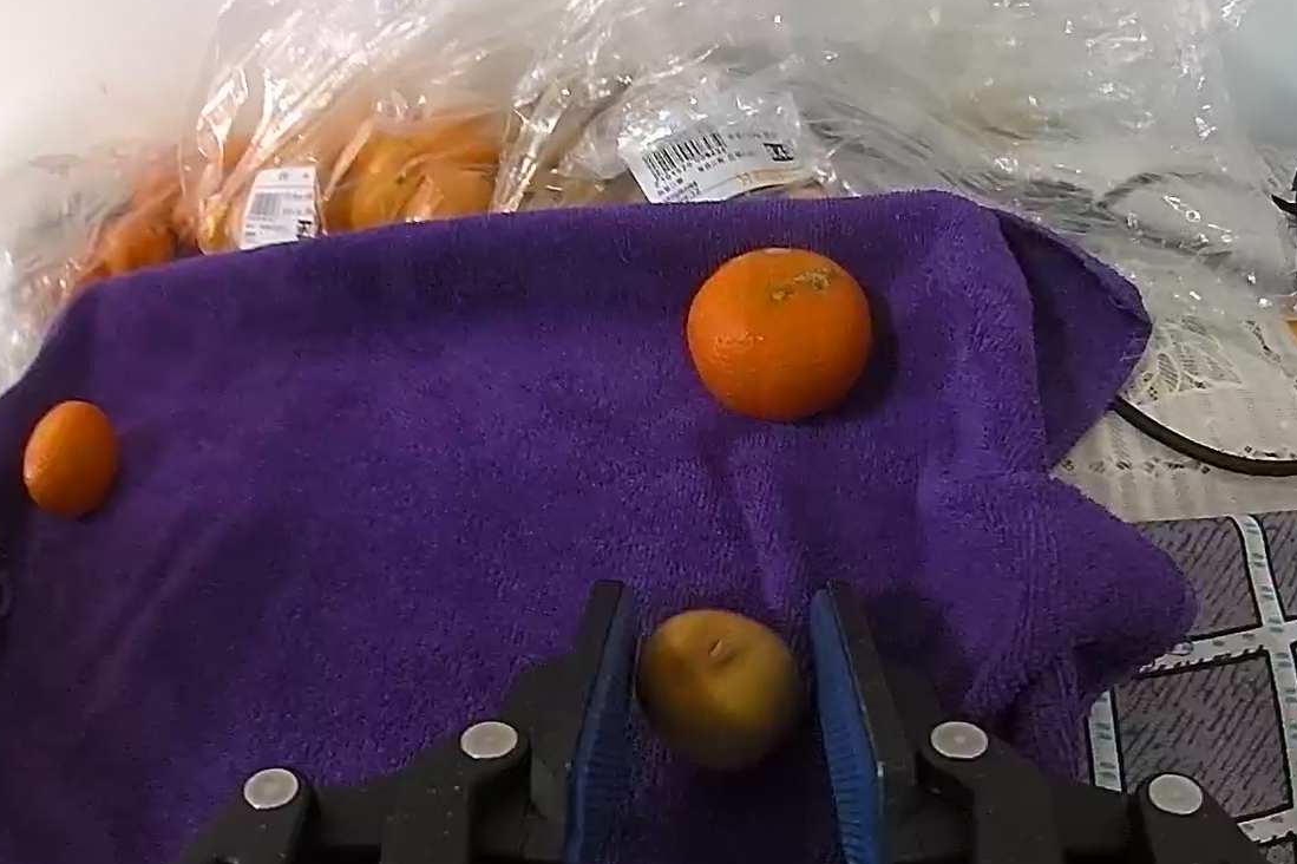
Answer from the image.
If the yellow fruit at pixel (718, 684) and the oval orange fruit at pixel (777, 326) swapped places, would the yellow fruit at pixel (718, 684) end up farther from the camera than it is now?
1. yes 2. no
1. yes
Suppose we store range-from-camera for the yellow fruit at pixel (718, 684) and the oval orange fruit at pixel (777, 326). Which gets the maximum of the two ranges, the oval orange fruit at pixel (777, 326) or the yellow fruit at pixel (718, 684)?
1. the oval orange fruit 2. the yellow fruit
1. the oval orange fruit
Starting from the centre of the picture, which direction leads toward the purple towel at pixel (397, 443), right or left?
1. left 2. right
1. left
